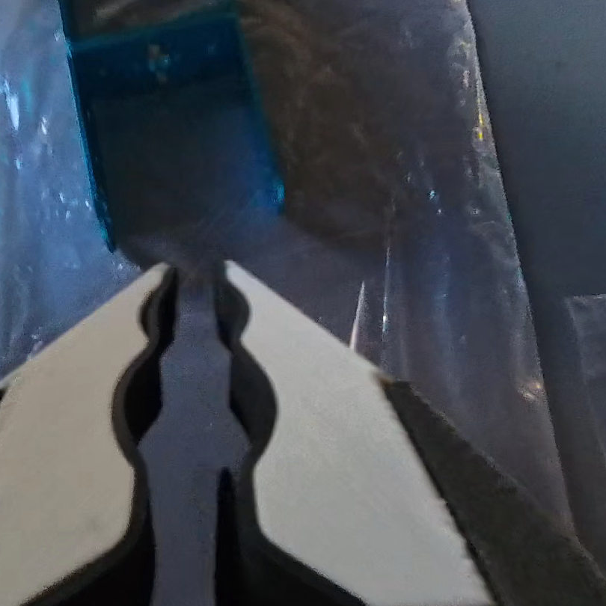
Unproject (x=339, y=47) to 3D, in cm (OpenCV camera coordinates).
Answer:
(1.0, -9.0, 22.3)

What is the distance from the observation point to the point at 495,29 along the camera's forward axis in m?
0.23

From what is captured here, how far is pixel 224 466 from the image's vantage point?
0.573 ft

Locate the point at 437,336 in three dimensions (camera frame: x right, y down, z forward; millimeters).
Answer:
(39, 11, 194)

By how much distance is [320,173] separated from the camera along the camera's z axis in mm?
207

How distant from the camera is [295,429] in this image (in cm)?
8.7

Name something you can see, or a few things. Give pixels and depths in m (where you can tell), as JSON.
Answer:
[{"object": "clear plastic bag", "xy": [378, 155]}, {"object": "blue U-shaped metal bracket", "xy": [161, 69], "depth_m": 0.204}]

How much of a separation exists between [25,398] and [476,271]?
15.1cm

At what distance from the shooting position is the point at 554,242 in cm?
20.7

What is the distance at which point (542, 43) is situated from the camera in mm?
230

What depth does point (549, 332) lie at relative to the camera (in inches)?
7.78

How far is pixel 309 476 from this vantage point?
79mm
